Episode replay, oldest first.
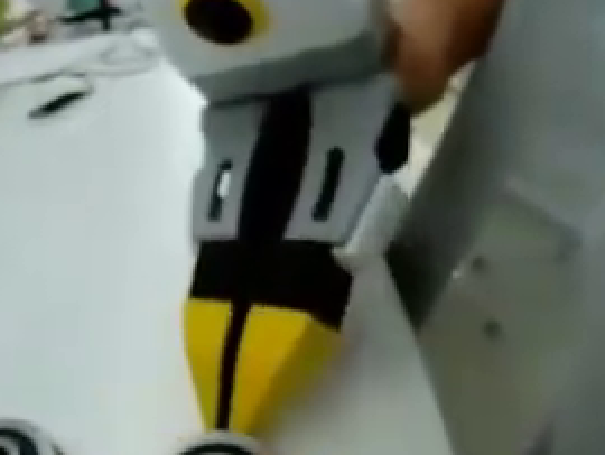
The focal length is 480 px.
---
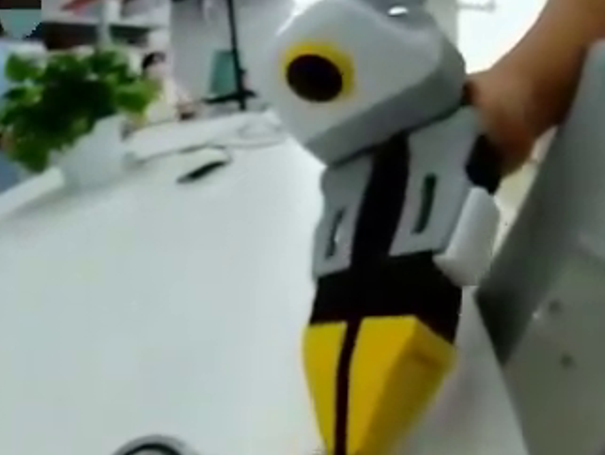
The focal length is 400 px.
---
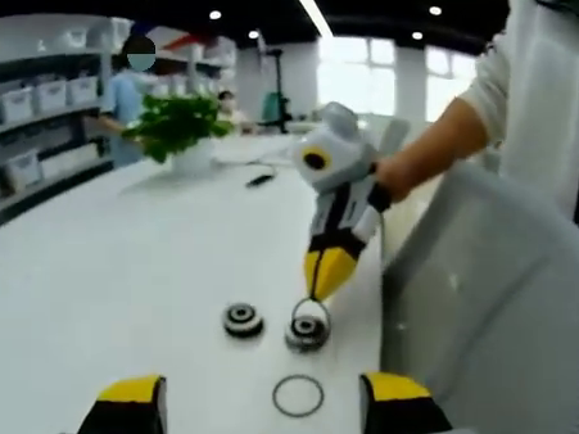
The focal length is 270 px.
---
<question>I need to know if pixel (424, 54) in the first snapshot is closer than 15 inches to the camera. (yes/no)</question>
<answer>yes</answer>
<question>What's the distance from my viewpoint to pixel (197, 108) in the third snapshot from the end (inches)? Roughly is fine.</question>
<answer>approx. 21 inches</answer>
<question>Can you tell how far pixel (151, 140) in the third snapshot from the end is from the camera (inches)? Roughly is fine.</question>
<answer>approx. 17 inches</answer>
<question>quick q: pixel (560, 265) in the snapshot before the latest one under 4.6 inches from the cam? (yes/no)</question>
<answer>no</answer>
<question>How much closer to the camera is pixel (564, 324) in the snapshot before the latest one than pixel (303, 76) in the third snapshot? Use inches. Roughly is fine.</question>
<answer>177 inches</answer>
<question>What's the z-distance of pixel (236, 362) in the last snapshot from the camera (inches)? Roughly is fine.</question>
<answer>approx. 9 inches</answer>
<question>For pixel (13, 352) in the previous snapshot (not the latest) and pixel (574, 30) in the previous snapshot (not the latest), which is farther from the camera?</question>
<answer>pixel (13, 352) in the previous snapshot (not the latest)</answer>
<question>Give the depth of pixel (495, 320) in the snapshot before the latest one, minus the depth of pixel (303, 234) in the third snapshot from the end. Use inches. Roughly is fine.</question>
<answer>3 inches</answer>
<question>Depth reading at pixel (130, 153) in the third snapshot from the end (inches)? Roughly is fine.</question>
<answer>approx. 16 inches</answer>
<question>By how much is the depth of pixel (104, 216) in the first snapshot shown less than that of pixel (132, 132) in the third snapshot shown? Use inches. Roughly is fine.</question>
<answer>18 inches</answer>
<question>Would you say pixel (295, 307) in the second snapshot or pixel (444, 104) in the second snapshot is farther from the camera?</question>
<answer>pixel (295, 307) in the second snapshot</answer>
